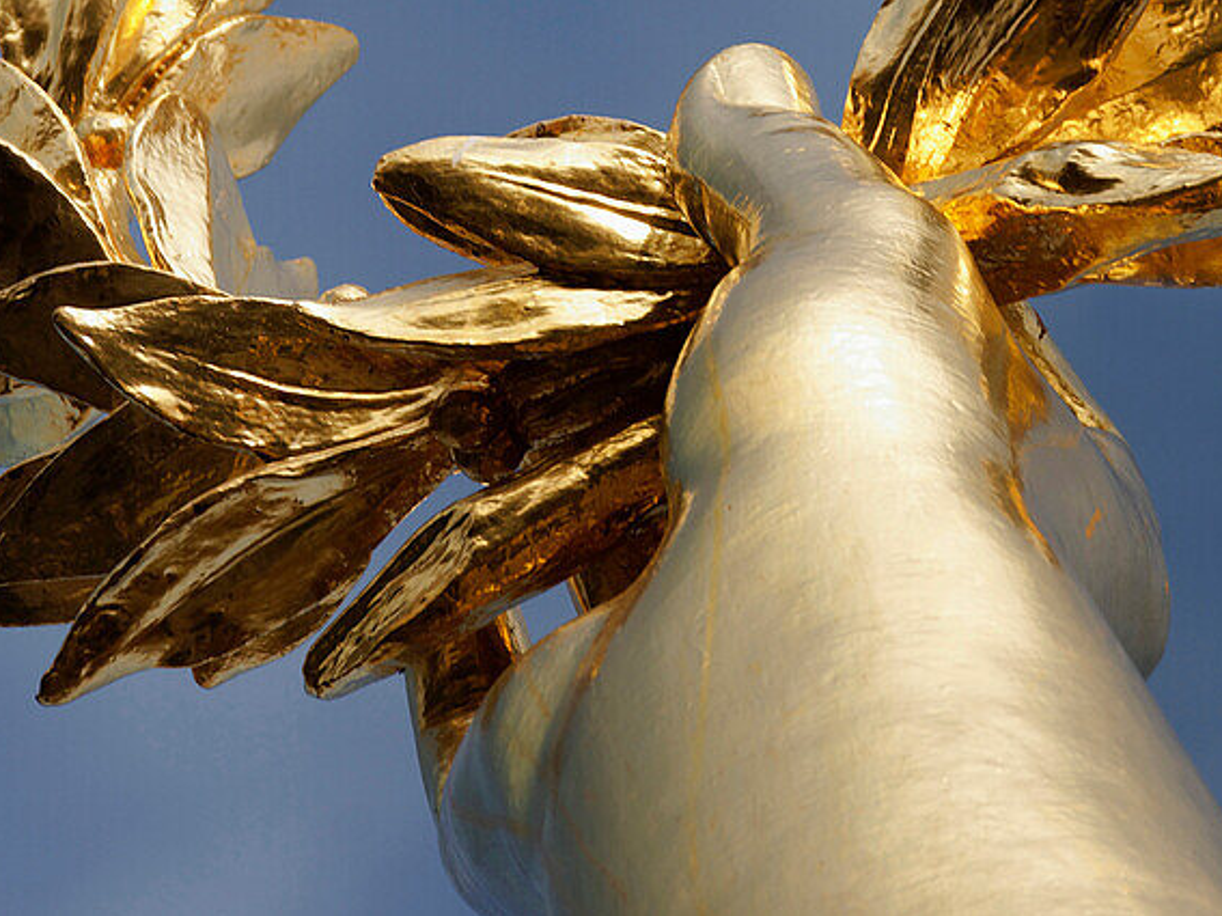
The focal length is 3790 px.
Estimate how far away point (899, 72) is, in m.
1.259
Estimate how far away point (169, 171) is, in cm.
137.5
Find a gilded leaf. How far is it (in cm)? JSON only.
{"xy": [350, 350], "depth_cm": 124.1}
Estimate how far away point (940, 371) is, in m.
1.114
